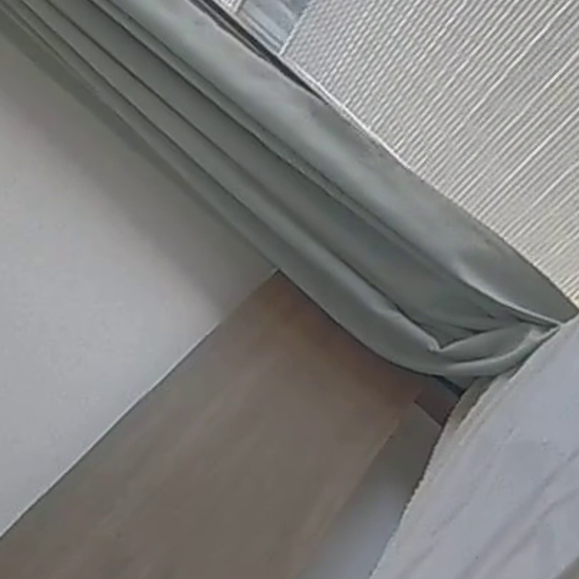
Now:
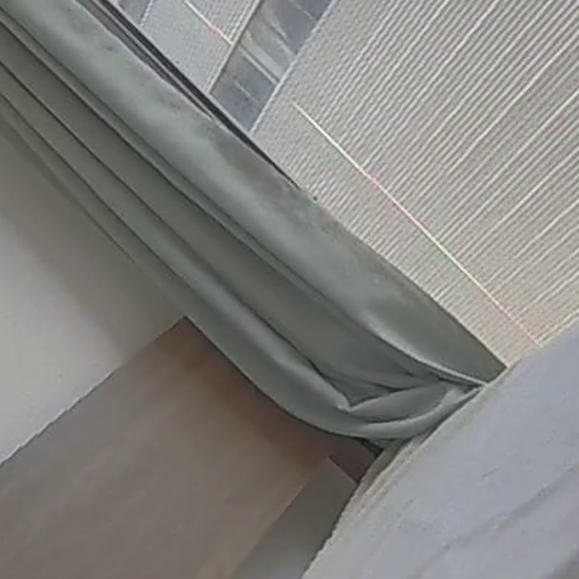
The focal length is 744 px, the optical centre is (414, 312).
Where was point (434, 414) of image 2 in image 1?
[518, 352]
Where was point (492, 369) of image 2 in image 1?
[567, 310]
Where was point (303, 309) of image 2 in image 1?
[394, 260]
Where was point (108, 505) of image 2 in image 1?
[226, 446]
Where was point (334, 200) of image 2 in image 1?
[414, 159]
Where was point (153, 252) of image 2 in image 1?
[246, 212]
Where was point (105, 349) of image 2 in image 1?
[205, 305]
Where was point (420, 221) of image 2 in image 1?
[496, 177]
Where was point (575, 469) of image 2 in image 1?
out of view
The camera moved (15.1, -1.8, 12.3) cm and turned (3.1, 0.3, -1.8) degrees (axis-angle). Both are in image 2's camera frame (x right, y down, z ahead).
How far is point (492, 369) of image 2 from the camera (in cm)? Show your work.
In image 1: (567, 310)
Lens distortion: small
Corrected for the turn = (567, 310) rotated by (-3.1, -0.3, 1.8) degrees = (563, 355)
Disparity in x = 563 - 492 = 71 px
Pixels from centre = 563 - 414 = 149 px
Depth = (focal length * move right - pixels from centre * move ahead) / disparity = (744 * 15.1 - 149 * 12.3) / 71 = (11234.4 - 1832.7) / 71 = 9401.7 / 71 = 132.4 cm
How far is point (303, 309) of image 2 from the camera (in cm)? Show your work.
In image 1: (394, 260)
Lens distortion: small
Corrected for the turn = (394, 260) rotated by (-3.1, -0.3, 1.8) degrees = (391, 300)
Disparity in x = 391 - 303 = 88 px
Pixels from centre = 391 - 414 = -23 px
Depth = (focal length * move right - pixels from centre * move ahead) / disparity = (744 * 15.1 - (-23) * 12.3) / 88 = (11234.4 - (-282.9)) / 88 = 11517.3 / 88 = 130.9 cm
